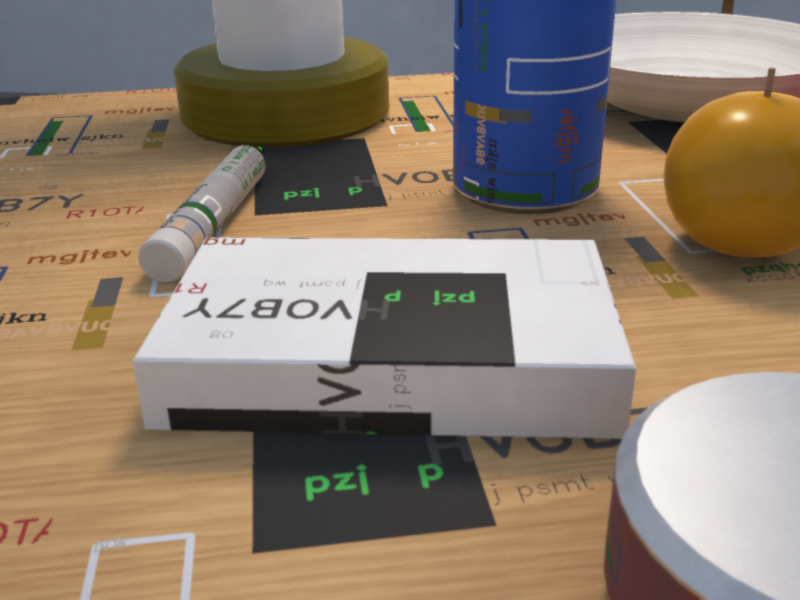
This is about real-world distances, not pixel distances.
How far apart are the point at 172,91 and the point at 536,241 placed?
13.75 inches

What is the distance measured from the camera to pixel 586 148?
37.4 centimetres

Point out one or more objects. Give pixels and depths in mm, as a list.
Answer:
- bowl (697,55): 568 mm
- box (390,340): 246 mm

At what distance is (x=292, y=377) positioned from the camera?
0.789 ft

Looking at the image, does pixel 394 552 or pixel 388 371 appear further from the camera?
pixel 388 371

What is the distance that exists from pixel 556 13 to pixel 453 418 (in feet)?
0.582

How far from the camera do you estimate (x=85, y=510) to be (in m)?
0.223

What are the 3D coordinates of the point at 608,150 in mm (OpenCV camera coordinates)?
(106, -76, 455)

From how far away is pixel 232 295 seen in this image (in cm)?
27.2

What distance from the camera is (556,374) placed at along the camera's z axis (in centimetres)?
23.5

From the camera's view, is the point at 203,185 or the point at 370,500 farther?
the point at 203,185

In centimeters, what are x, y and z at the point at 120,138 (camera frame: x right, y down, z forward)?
(-15.3, -8.8, 48.8)

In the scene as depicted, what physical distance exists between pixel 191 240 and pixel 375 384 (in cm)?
12.8

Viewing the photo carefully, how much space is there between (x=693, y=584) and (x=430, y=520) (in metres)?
0.075

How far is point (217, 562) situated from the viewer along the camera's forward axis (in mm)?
207

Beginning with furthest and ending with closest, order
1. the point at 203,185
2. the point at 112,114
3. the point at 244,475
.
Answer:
the point at 112,114 → the point at 203,185 → the point at 244,475

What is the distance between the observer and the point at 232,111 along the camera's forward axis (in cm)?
45.9

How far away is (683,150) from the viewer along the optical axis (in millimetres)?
326
